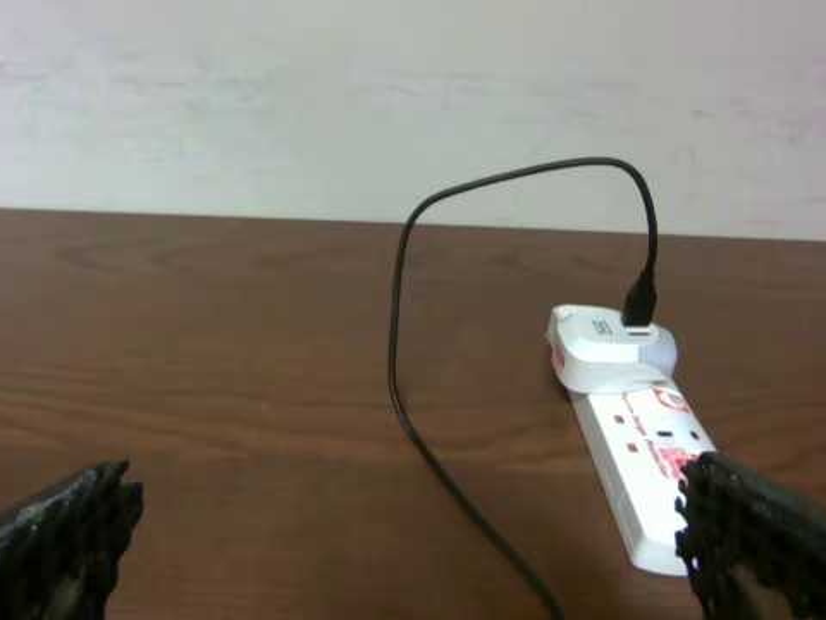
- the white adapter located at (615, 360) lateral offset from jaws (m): 0.13 to the right
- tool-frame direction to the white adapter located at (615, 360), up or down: down
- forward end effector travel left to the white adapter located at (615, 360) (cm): 21
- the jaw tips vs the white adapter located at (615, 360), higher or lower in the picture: lower
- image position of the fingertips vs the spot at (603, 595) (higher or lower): higher
